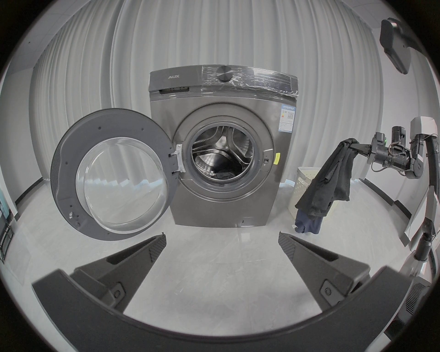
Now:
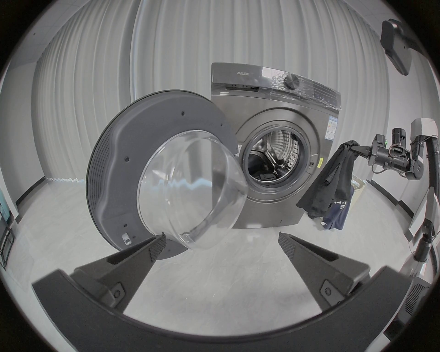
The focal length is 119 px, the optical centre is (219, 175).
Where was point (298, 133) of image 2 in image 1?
[241, 127]
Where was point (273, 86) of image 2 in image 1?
[204, 83]
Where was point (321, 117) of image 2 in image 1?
[270, 107]
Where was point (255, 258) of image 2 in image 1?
[209, 257]
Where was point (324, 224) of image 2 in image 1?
[295, 227]
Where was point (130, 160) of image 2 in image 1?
[68, 164]
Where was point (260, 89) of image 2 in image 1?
[191, 88]
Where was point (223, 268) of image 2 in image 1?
[176, 263]
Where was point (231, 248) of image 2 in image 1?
[189, 245]
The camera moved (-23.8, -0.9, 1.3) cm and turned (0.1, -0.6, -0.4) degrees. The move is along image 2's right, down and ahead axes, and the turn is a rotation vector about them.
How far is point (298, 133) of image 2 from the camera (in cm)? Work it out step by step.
In image 1: (241, 127)
Lens distortion: too large to triangulate
Depth by eye ≈ 42.8 cm
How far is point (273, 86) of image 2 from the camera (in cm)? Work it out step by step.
In image 1: (204, 83)
Lens distortion: too large to triangulate
Depth by eye ≈ 33.9 cm
